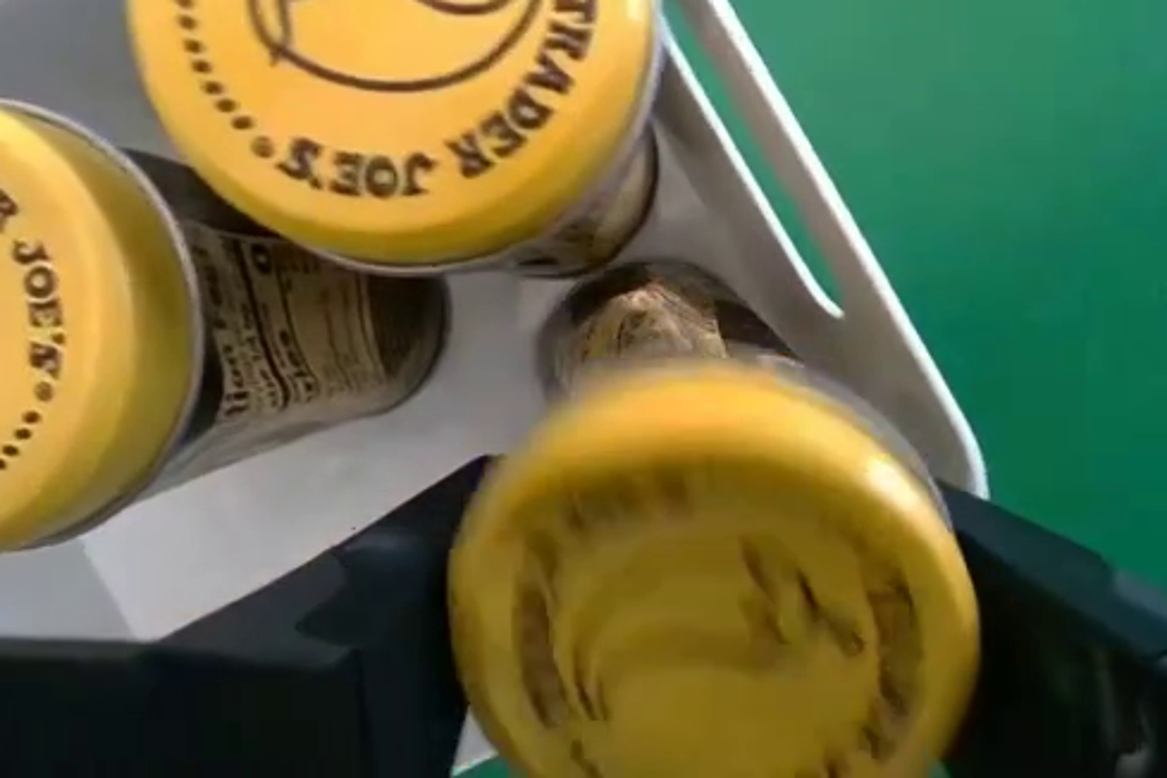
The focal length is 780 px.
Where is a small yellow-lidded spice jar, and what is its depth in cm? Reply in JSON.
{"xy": [709, 569], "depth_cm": 6.9}
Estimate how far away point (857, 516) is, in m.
0.067
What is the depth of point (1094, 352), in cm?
17.6
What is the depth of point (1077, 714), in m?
0.061
